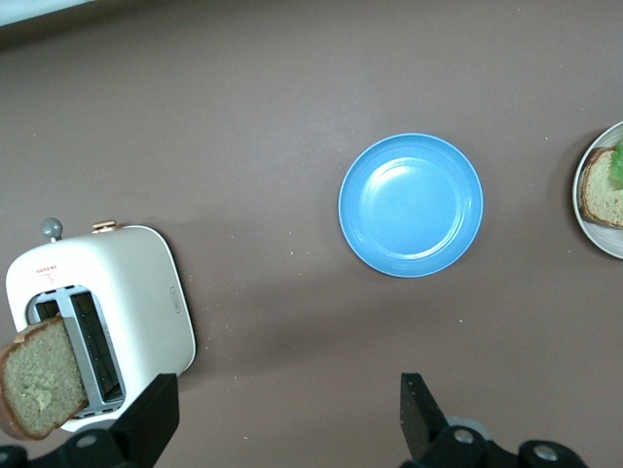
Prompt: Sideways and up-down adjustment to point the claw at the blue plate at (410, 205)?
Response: Right: 0.145 metres, then up: 0.076 metres

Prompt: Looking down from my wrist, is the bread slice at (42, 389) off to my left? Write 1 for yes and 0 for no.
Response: 1

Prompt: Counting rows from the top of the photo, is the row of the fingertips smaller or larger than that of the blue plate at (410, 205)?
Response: Larger

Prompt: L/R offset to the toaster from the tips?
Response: Left: 0.214 metres

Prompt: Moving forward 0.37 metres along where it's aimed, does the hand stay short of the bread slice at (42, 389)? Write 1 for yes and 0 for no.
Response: 0

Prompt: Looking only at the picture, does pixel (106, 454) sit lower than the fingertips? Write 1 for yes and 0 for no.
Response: 1

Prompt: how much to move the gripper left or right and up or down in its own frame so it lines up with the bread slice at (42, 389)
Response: Left: 0.267 metres, then down: 0.110 metres

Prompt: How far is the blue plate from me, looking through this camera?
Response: 0.533 metres

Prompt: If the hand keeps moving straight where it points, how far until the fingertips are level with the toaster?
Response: 0.246 metres

